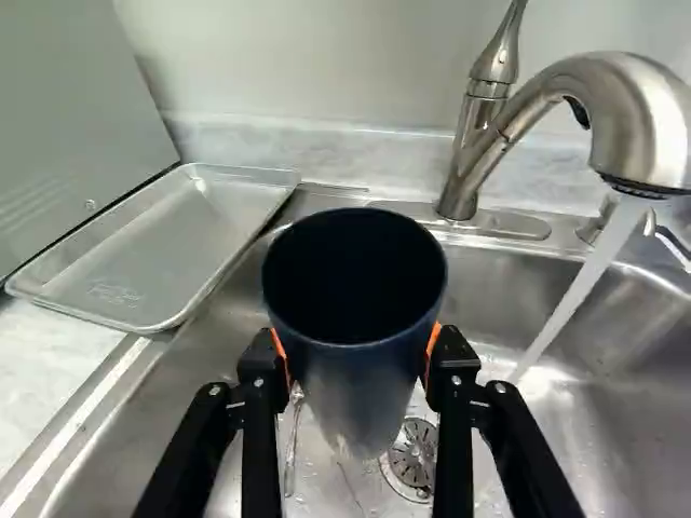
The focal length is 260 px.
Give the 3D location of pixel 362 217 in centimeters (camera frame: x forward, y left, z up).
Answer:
(13.4, -0.3, 2.7)

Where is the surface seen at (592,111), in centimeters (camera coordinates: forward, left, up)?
(13.1, -12.5, 8.4)

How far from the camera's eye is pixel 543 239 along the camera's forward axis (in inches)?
13.38

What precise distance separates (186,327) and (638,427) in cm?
53.9

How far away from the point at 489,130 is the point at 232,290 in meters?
0.324

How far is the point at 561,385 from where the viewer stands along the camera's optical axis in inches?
15.32

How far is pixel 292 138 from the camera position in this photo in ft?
1.398

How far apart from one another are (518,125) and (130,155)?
49.7 centimetres

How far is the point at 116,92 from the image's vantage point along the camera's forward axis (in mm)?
334

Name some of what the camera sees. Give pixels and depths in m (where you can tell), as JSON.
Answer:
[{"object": "faucet", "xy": [636, 113], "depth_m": 0.114}, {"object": "sink", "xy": [615, 431], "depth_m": 0.325}, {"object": "dark blue cup", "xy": [362, 378]}, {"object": "metal tray", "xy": [162, 254], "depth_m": 0.322}]

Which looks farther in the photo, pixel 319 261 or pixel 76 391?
pixel 76 391

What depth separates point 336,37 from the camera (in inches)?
13.49

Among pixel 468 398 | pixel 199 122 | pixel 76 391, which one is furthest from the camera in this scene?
pixel 199 122

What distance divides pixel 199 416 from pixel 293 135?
16.78 inches

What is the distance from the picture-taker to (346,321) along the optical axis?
173 millimetres

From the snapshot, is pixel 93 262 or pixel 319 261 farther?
pixel 93 262

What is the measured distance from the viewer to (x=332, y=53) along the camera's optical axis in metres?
0.357

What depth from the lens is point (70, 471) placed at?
173mm
